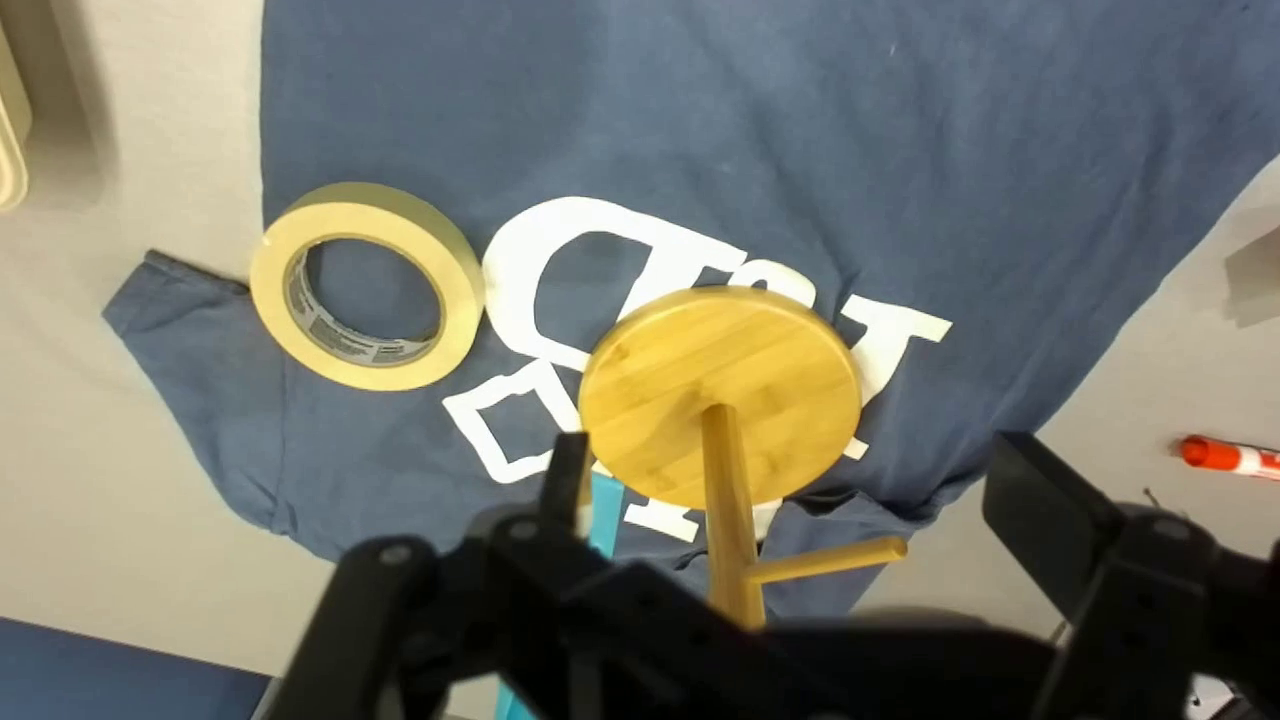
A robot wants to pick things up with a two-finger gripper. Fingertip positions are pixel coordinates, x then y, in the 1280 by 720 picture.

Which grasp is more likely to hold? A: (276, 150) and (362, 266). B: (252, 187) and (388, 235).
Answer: A

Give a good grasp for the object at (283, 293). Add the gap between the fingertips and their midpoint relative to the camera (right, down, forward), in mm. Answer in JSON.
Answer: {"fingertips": [[419, 312], [485, 351]], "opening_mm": 41, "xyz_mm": [-105, -16, 404]}

